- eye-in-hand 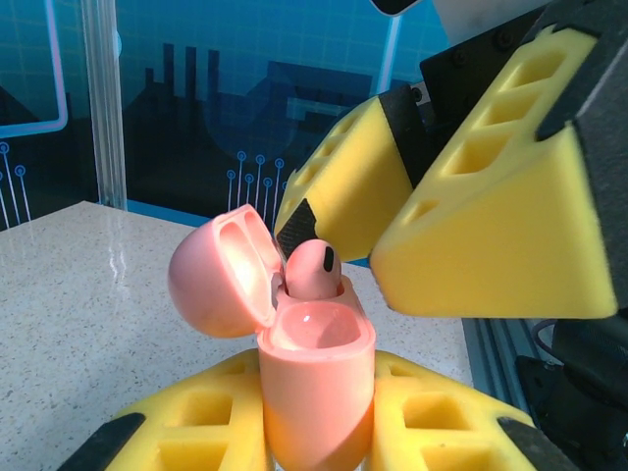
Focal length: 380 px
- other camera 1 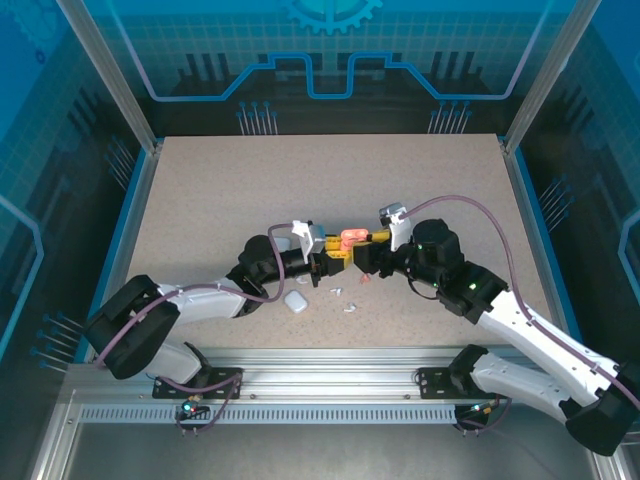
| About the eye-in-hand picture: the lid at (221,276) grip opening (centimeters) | 2.0 |
